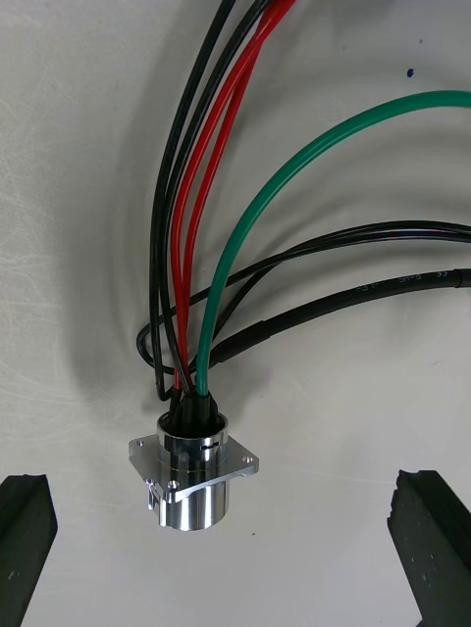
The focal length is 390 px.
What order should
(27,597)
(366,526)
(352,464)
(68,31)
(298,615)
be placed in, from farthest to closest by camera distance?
(298,615) > (366,526) > (352,464) > (27,597) > (68,31)

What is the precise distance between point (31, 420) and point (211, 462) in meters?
0.058

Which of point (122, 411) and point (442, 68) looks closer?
point (442, 68)

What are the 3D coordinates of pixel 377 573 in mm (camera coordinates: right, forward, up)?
(80, 209, -144)

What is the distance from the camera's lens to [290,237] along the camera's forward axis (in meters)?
0.102

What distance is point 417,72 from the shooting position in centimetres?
8.5

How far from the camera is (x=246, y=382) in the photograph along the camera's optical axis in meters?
0.124

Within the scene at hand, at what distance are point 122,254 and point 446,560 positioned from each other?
0.099 meters

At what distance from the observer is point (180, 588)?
180 millimetres

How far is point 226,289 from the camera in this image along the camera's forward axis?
10.8 centimetres

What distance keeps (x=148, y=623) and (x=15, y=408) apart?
0.153 meters

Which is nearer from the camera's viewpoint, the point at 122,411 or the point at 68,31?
the point at 68,31

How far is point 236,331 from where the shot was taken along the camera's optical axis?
0.375 feet

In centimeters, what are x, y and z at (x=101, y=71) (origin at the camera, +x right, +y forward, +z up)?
(-2.6, 7.7, 4.9)

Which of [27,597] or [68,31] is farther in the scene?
[27,597]

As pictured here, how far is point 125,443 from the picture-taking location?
131 millimetres

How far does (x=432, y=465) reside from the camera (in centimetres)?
16.3

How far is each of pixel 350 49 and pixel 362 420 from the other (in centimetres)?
11.5

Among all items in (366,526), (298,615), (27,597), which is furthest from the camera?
(298,615)

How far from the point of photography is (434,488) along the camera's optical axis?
0.290 feet

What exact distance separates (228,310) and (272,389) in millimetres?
33

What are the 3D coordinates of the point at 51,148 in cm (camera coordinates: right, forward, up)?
(-3.9, 8.3, 3.6)

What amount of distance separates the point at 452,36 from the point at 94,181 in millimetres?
85
